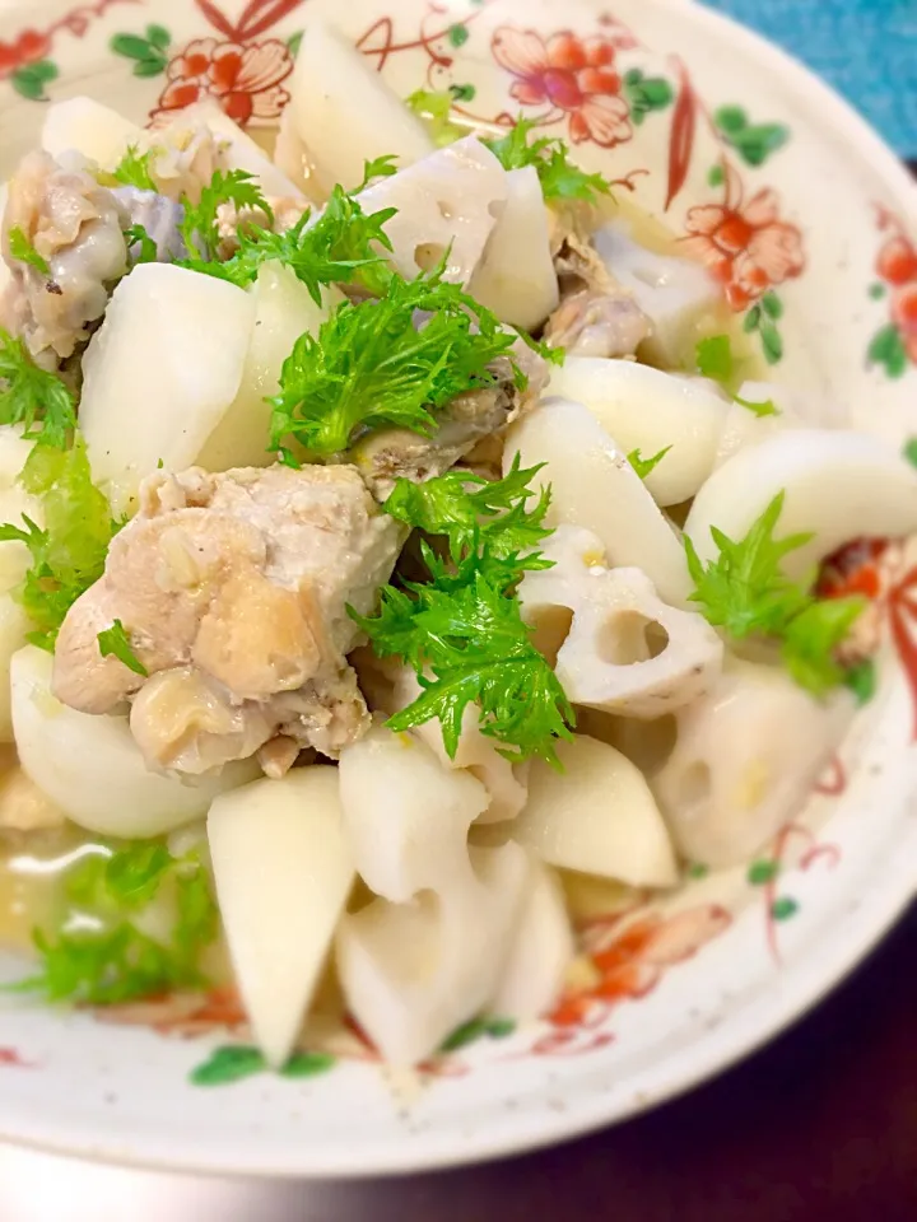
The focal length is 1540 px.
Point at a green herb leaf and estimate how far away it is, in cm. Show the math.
Position in the image: (386, 365)
Opposite edges: (271, 421), (490, 312)
Size in pixels = sqrt((490 - 271)^2 + (421 - 312)^2) = 245 px
Actual size: about 4.1 cm
Distance from the camera = focal length * actual size / size in pixels = 1540 * 4.1 / 245 = 25.8 cm
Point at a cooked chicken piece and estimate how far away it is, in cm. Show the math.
Position in the image: (234, 615)
Opposite edges: (87, 712), (367, 493)
Size in pixels = sqrt((367 - 87)^2 + (712 - 493)^2) = 355 px
Actual size: about 5.7 cm
Distance from the camera = focal length * actual size / size in pixels = 1540 * 5.7 / 355 = 24.7 cm
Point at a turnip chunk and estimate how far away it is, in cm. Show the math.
Position in the image: (279, 895)
Opposite edges: (274, 1063), (289, 773)
Size in pixels = sqrt((289 - 274)^2 + (1063 - 773)^2) = 290 px
Actual size: about 4.6 cm
Distance from the camera = focal length * actual size / size in pixels = 1540 * 4.6 / 290 = 24.4 cm
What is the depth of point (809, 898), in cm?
23.5
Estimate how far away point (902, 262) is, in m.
0.270
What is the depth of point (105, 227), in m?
0.269
